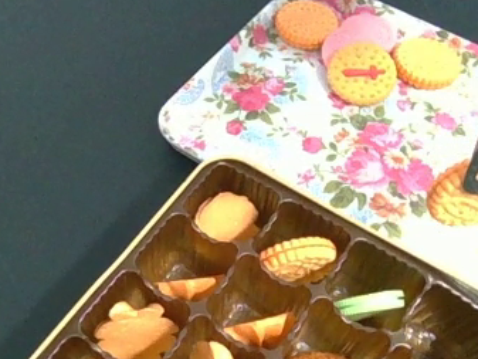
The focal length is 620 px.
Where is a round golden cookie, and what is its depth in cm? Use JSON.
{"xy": [360, 70], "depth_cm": 43.4}
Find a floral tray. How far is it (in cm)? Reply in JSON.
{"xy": [257, 109], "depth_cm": 43.3}
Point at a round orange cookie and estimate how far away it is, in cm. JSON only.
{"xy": [307, 20], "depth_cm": 46.7}
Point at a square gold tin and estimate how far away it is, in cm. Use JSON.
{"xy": [436, 344], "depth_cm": 31.8}
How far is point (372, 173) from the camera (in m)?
0.404
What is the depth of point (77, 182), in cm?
40.3
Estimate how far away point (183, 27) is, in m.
0.481
